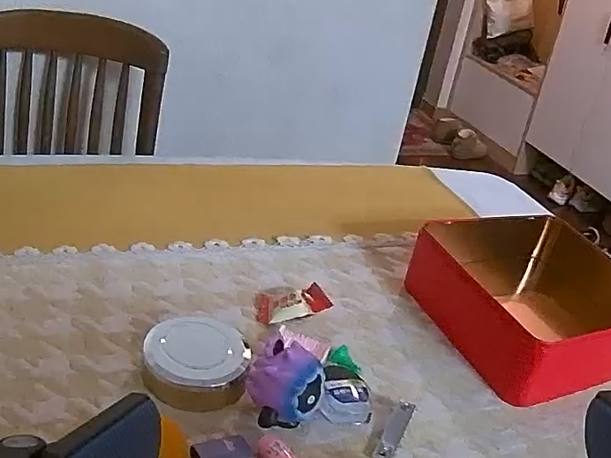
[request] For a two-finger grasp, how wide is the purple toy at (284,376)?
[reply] about 50 millimeters
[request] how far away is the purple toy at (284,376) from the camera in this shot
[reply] about 406 millimeters
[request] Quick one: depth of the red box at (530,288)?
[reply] about 687 millimeters
